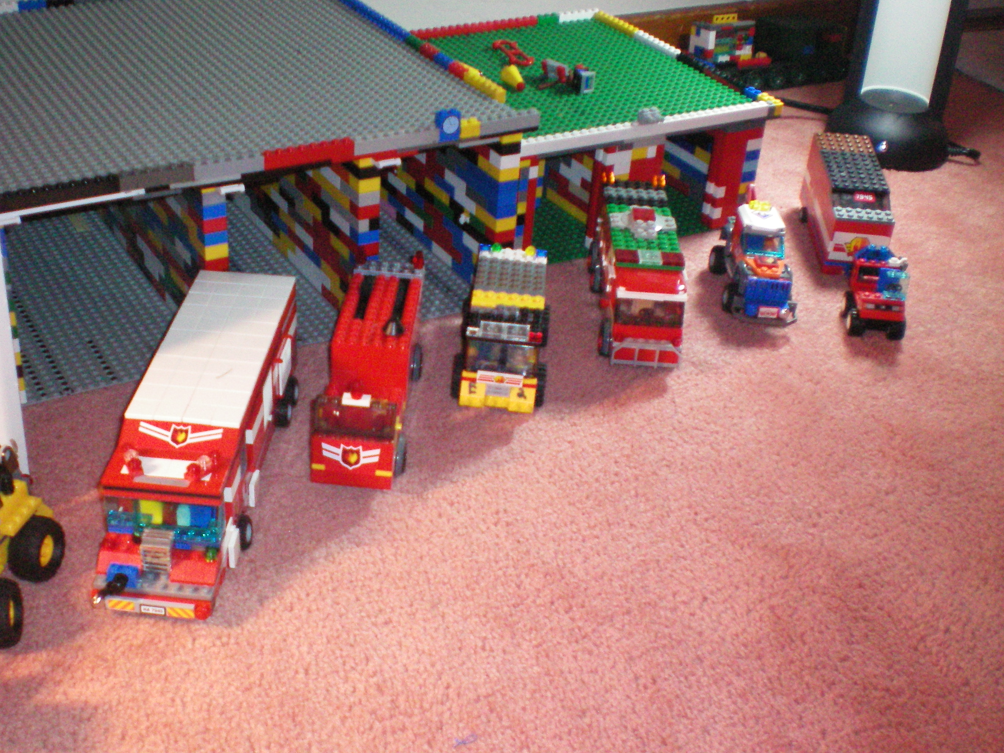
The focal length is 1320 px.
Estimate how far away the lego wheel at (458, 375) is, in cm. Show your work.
Edges: (460, 352), (453, 398)
Physical size ≈ 3.1 cm
Apparent size = √((460 − 453)² + (398 − 352)²) = 47 px
Depth = focal length × physical size / apparent size = 1320 × 3.1 / 47 = 87.1 cm
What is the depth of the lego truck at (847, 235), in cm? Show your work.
Edges: (836, 132), (888, 338)
Physical size ≈ 16.9 cm
Apparent size = √((888 − 836)² + (338 − 132)²) = 212 px
Depth = focal length × physical size / apparent size = 1320 × 16.9 / 212 = 105.2 cm
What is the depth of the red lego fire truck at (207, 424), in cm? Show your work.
Edges: (251, 274), (143, 613)
Physical size ≈ 21.1 cm
Apparent size = √((251 − 143)² + (613 − 274)²) = 356 px
Depth = focal length × physical size / apparent size = 1320 × 21.1 / 356 = 78.2 cm
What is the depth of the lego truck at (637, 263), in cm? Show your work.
Edges: (637, 181), (637, 365)
Physical size ≈ 13.6 cm
Apparent size = 365 − 181 = 184 px
Depth = focal length × physical size / apparent size = 1320 × 13.6 / 184 = 97.6 cm
